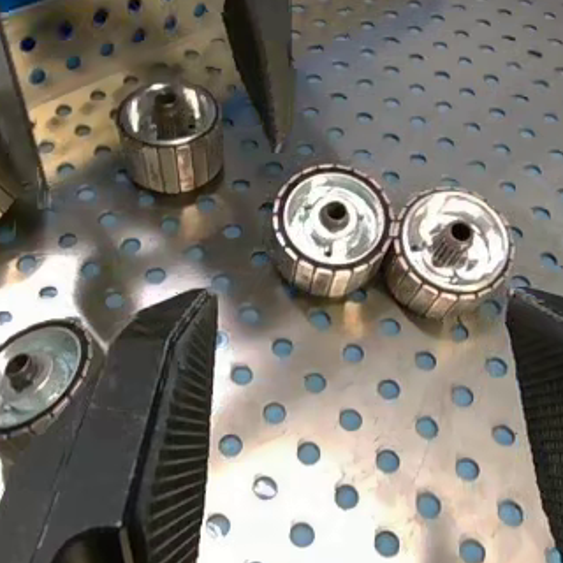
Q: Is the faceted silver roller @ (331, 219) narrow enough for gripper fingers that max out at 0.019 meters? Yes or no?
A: no
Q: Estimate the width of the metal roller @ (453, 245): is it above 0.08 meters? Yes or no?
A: no
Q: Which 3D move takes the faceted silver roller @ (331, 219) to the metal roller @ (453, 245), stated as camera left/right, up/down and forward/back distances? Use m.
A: right by 0.035 meters, then down by 0.008 meters, then back by 0.011 meters
